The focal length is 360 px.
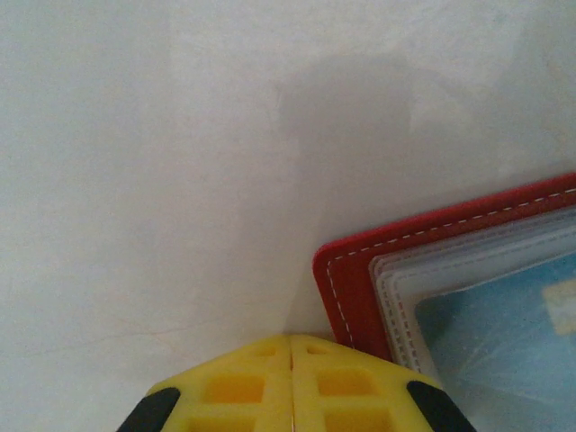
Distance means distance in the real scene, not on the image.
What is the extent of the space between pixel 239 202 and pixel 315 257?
2.0 cm

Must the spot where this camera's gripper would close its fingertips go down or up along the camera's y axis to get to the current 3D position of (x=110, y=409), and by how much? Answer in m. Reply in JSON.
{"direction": "down", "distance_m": 0.020}

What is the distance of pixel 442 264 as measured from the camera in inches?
2.69

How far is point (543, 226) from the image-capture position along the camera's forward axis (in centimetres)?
6.5

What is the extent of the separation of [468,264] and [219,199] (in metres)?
0.05

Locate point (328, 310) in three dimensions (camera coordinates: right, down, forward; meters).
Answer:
(0.009, 0.020, 0.077)

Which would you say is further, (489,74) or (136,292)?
(136,292)

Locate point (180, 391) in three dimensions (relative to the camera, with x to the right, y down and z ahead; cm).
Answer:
(-1.9, 3.1, 6.2)

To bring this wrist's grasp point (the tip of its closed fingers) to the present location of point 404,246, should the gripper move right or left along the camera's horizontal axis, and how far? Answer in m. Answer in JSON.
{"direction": "right", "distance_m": 0.022}

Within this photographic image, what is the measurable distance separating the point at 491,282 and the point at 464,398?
0.03 meters

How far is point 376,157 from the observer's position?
6.8cm

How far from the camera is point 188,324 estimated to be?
86 millimetres

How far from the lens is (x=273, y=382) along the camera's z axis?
6.4 cm

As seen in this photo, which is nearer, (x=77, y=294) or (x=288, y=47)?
(x=288, y=47)

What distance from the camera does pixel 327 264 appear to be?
74 mm

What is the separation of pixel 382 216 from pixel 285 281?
0.083ft

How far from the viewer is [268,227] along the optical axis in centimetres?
7.5

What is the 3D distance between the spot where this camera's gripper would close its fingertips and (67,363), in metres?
0.06

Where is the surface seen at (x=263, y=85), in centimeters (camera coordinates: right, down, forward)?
(-0.5, -2.5, 6.7)

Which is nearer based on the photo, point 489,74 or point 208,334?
point 489,74

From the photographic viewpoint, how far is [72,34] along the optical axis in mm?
70

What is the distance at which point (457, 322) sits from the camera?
0.07m

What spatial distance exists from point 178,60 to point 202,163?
20 millimetres

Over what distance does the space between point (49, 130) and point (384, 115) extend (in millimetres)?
71

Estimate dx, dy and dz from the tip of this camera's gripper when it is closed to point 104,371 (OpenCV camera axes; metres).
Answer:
(-0.051, 0.007, 0.002)
